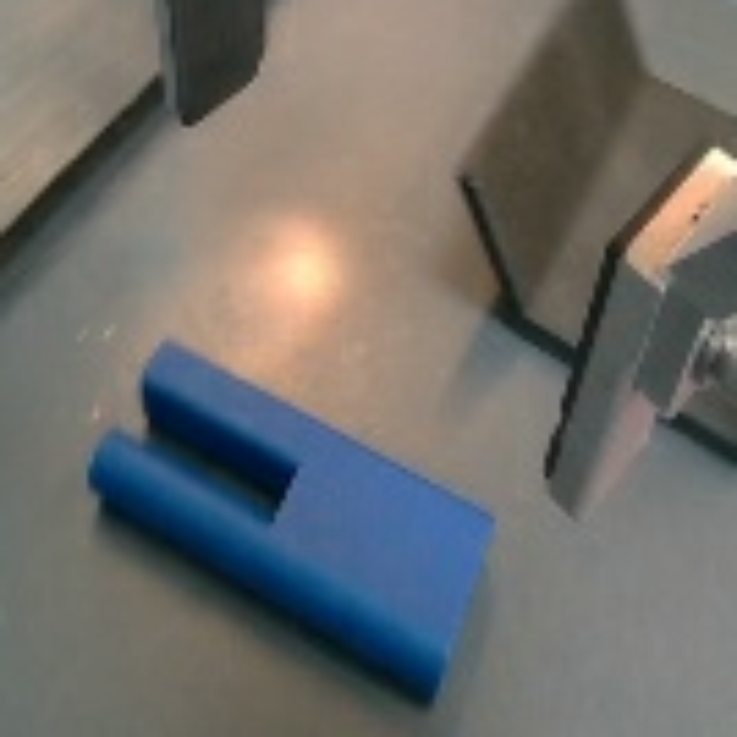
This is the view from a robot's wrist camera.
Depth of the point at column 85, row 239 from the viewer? 0.282 metres
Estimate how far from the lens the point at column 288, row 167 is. 0.308 metres
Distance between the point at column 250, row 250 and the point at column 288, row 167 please 0.035 metres
